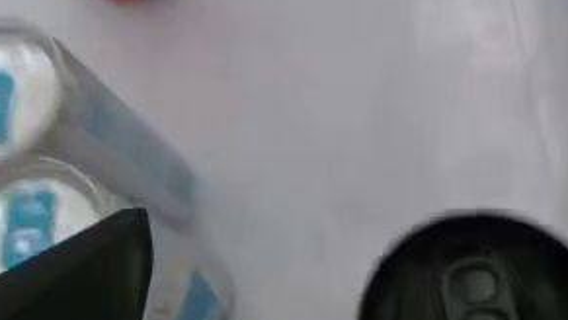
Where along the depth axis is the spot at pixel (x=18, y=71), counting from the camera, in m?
0.202 m

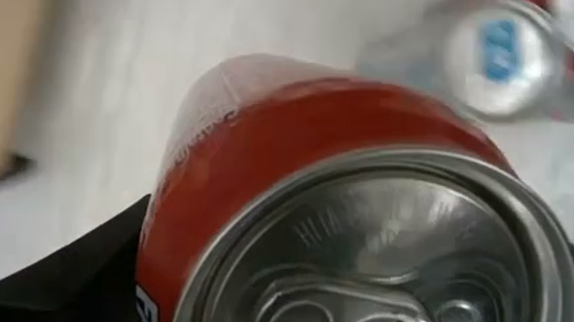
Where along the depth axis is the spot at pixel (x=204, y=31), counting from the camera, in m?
0.294 m

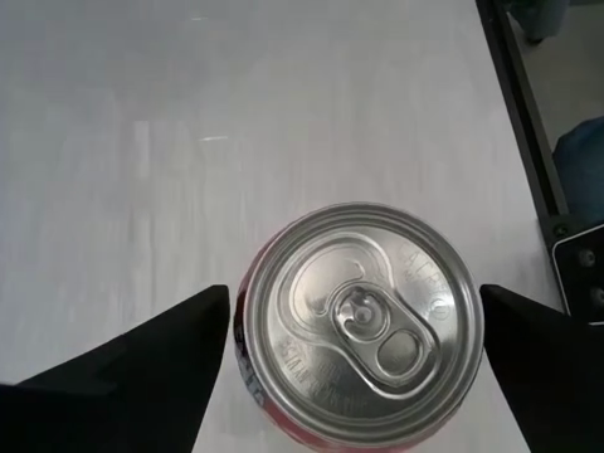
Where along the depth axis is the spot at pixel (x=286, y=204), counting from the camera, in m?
0.233 m

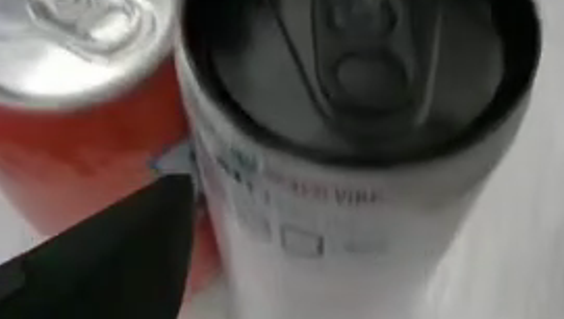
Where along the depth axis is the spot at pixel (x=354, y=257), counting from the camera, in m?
0.115 m

